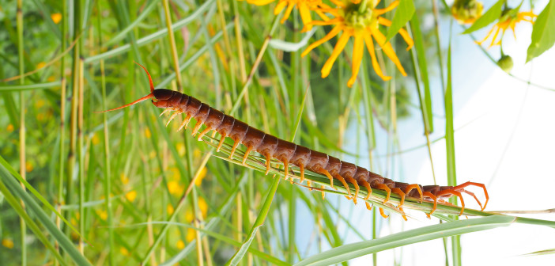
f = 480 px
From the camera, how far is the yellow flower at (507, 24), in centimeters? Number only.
26.9
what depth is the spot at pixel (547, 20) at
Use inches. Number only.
7.1
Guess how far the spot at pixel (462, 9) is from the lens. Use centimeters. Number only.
31.2
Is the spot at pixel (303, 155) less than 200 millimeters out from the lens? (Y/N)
N
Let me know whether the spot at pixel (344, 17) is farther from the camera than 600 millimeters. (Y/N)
N
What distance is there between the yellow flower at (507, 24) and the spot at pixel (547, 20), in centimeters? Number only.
9.6
